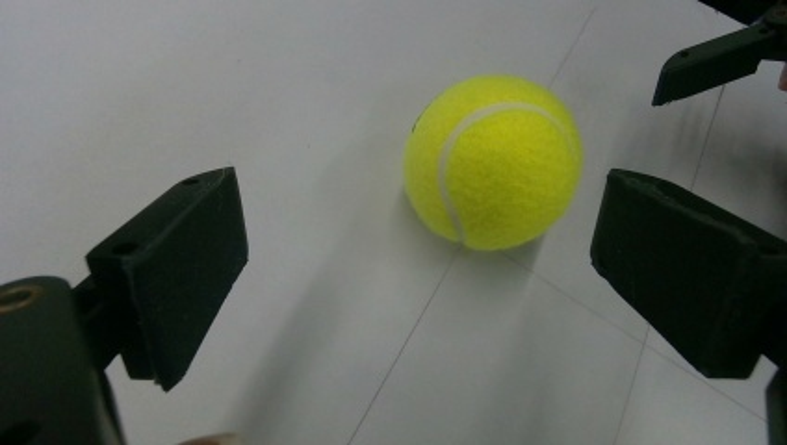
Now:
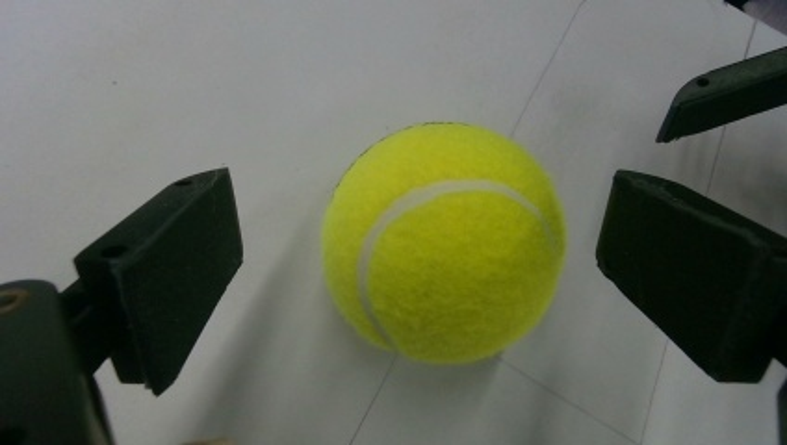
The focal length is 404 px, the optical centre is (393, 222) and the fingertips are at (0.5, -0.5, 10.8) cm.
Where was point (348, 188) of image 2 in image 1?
[430, 115]
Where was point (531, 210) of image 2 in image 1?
[558, 125]
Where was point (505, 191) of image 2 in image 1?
[540, 111]
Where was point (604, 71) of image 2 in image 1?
[612, 62]
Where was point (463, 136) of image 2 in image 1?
[509, 79]
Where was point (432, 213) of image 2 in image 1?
[491, 121]
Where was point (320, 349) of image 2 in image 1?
[393, 252]
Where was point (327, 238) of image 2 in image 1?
[412, 150]
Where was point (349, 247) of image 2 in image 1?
[433, 150]
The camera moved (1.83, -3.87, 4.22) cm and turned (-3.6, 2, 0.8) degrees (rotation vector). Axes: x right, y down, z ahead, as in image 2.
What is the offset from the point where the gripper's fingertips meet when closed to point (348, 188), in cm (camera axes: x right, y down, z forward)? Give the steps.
Match in image 1: (430, 115)
Lens distortion: small
Without the rotation = (430, 115) rotated by (3.6, -2, -0.8) degrees = (415, 87)
Parallax in y = 87 - 188 = -101 px
Pixels from centre = 87 - 222 = -135 px
Depth = (focal length × move down - pixels from centre × move ahead) / parallax = (404 × (-3.87) - (-135) × 4.22) / (-101) = (-1563.48 - (-569.7)) / (-101) = -993.78 / (-101) = 9.8 cm
Right of the camera = (x - centre x) × depth / focal length = (348 - 393) × 9.8 / 404 = -1.1 cm
Down from the camera = (y - centre y) × depth / focal length = (188 - 222) × 9.8 / 404 = -0.8 cm
Offset = (right, down, depth) - fingertips = (-1.1, -0.8, 9.8) - (0.5, -0.5, 10.8) = (-1.6, -0.3, -1.0) cm
Would the fingertips close on that exact spot? yes
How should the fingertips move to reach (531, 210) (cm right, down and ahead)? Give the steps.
Match in image 1: (558, 125)
Lens distortion: small
Without the rotation = (558, 125) rotated by (3.6, -2, -0.8) degrees = (543, 97)
Parallax in y = 97 - 210 = -113 px
Pixels from centre = 97 - 222 = -125 px
Depth = (focal length × move down - pixels from centre × move ahead) / parallax = (404 × (-3.87) - (-125) × 4.22) / (-113) = (-1563.48 - (-527.5)) / (-113) = -1035.98 / (-113) = 9.2 cm
Right of the camera = (x - centre x) × depth / focal length = (531 - 393) × 9.2 / 404 = 3.1 cm
Down from the camera = (y - centre y) × depth / focal length = (210 - 222) × 9.2 / 404 = -0.3 cm
Offset = (right, down, depth) - fingertips = (3.1, -0.3, 9.2) - (0.5, -0.5, 10.8) = (2.6, 0.2, -1.6) cm
Would the fingertips close on that exact spot? maybe
